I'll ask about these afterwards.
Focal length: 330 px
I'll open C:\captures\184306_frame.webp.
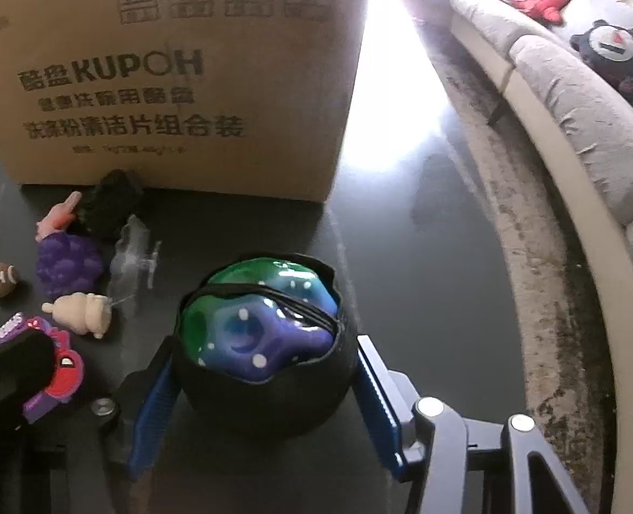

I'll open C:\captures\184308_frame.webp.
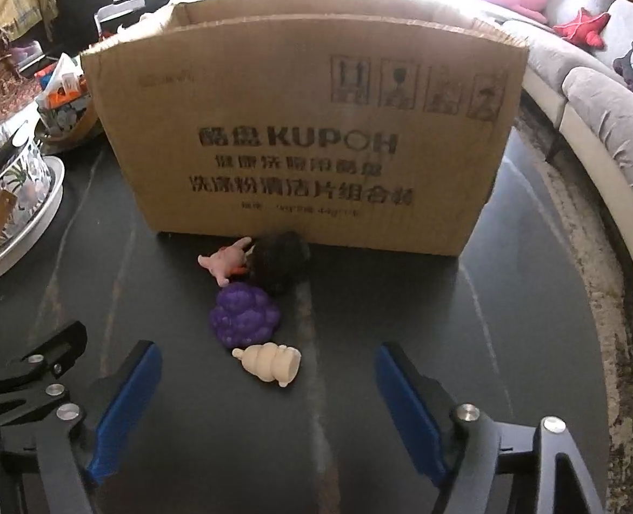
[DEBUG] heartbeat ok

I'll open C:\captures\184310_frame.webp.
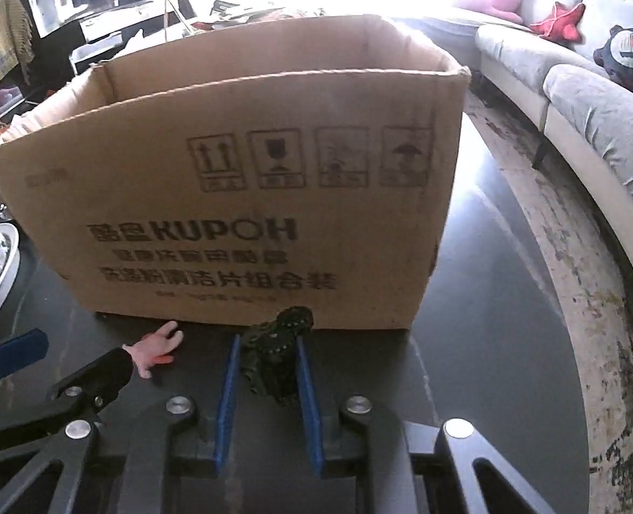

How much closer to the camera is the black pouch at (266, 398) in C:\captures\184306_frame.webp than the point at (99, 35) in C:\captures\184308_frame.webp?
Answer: 1046 mm
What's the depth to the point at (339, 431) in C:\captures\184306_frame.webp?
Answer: 130 mm
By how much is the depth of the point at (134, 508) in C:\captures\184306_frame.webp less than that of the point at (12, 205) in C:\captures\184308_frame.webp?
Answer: 116 mm
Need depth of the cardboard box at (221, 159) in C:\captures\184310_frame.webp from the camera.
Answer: 108 mm
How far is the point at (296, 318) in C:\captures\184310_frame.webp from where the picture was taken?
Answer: 127 mm
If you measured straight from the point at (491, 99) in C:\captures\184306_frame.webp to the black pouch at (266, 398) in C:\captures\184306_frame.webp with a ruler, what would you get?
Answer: 1529 mm
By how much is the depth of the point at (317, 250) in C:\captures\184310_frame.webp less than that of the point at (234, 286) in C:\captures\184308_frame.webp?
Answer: 37 mm
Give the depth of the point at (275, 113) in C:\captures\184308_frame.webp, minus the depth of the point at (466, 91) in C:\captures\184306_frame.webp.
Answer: -1036 mm
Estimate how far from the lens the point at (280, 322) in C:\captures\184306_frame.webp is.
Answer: 85 mm
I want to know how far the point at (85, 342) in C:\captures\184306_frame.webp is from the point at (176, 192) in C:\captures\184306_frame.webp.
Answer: 104 mm
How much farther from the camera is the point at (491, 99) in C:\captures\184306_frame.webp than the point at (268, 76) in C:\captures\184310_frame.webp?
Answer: 1097 mm
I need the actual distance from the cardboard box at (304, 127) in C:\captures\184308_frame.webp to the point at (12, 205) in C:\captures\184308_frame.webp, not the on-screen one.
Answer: 283 mm
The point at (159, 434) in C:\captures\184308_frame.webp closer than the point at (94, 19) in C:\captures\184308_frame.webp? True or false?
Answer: True
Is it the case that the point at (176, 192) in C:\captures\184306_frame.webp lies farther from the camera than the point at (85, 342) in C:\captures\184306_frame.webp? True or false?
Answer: True
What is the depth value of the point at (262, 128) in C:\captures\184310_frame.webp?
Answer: 99 mm
